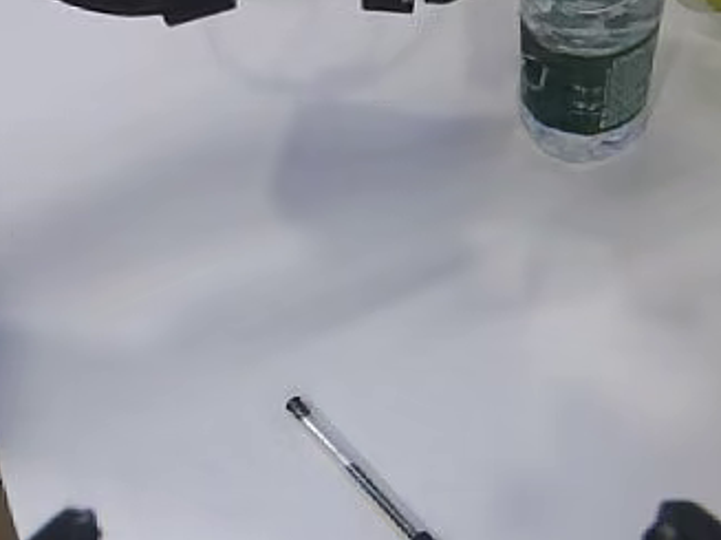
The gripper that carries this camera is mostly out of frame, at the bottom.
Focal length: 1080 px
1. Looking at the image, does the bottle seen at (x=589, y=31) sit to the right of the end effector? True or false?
True
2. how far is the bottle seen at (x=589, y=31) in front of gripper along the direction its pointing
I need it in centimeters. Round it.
About 35 centimeters
